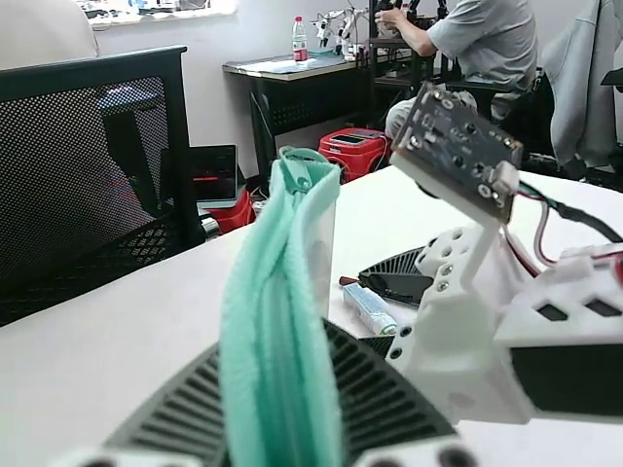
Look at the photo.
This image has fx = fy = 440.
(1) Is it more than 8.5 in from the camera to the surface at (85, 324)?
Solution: yes
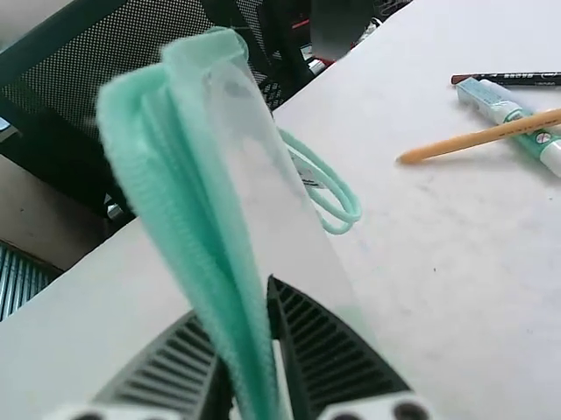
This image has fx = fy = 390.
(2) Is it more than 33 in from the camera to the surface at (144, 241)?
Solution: no
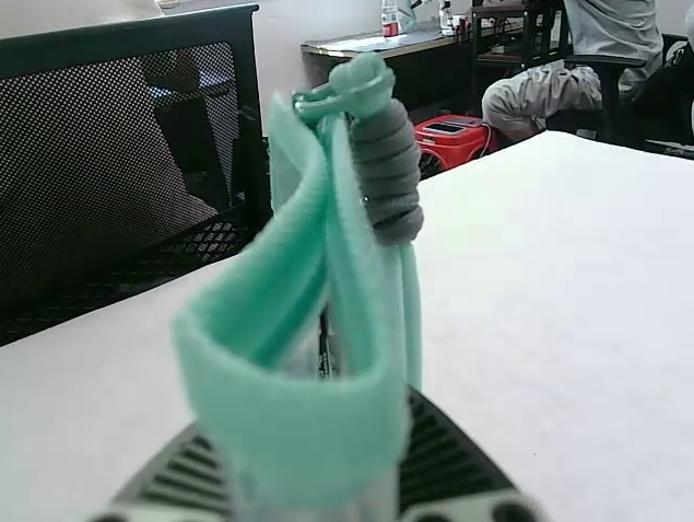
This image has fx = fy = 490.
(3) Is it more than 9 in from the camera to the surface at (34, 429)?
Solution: yes
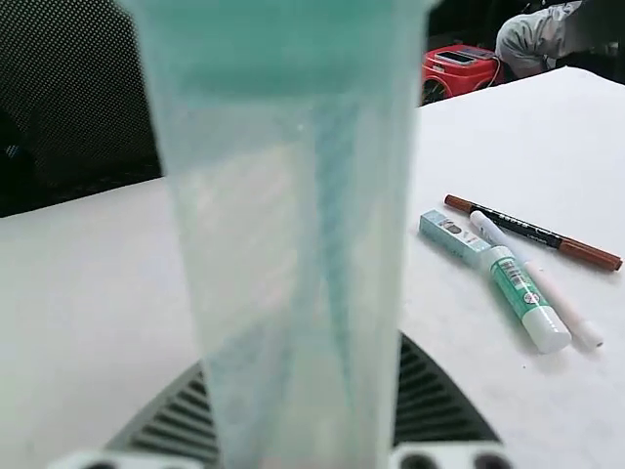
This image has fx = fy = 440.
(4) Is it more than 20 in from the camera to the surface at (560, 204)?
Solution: no
